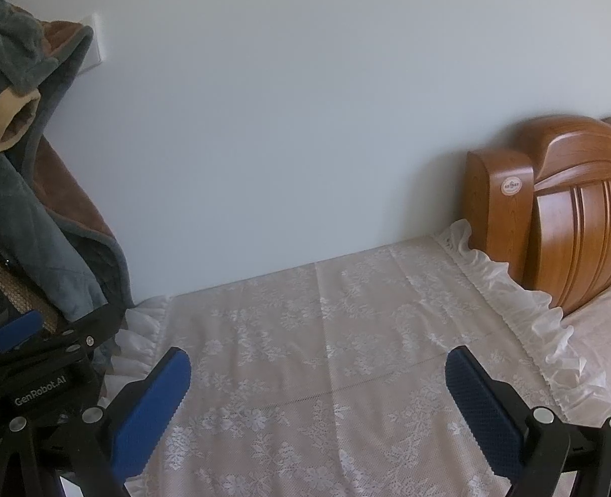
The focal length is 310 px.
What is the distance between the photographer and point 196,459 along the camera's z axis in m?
0.304

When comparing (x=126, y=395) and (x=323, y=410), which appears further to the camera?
(x=323, y=410)

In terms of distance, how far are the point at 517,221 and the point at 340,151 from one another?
0.378 metres

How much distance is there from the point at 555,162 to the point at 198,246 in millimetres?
745

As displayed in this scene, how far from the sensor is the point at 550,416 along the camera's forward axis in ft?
0.183

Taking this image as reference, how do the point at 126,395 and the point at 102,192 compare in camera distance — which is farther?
the point at 102,192

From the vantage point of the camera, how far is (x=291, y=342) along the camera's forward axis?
1.462ft

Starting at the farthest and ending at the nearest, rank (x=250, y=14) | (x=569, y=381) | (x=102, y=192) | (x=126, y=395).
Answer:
(x=102, y=192) > (x=250, y=14) > (x=569, y=381) > (x=126, y=395)

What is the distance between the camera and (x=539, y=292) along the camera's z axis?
390mm

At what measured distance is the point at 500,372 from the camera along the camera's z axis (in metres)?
0.332

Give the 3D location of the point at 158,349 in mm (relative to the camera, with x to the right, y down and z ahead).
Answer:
(-251, 167, 465)

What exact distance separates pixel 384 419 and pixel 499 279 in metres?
0.320

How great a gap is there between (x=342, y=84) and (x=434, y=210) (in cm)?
31.8

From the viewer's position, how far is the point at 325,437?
0.317 meters

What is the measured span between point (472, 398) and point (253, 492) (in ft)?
1.032

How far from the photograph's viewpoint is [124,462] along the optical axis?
0.183 feet

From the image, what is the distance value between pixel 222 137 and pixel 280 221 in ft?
0.593

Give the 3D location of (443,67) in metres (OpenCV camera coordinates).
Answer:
(0.237, -0.322, 0.438)

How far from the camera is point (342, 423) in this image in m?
0.328

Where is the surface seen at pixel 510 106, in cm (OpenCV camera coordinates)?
(42.2, -30.3, 49.0)

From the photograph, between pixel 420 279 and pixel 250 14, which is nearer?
pixel 250 14

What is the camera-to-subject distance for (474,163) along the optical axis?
491mm

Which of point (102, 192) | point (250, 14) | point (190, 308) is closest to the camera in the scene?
point (250, 14)
